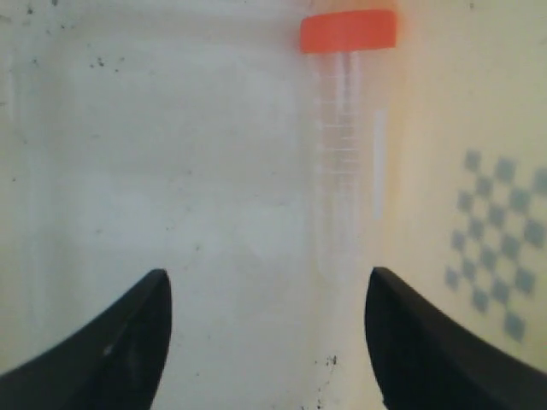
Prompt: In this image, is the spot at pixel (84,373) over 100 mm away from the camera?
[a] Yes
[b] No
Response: [b] No

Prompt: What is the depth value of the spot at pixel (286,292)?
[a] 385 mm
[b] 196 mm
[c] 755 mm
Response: [b] 196 mm

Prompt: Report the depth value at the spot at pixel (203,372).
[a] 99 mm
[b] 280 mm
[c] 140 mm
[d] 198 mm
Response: [d] 198 mm

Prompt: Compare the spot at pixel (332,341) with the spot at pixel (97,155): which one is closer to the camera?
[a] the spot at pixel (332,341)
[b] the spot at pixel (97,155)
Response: [b] the spot at pixel (97,155)

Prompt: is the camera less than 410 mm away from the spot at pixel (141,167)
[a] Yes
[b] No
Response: [a] Yes

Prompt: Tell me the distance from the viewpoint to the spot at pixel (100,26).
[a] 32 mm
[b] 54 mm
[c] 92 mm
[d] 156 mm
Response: [d] 156 mm

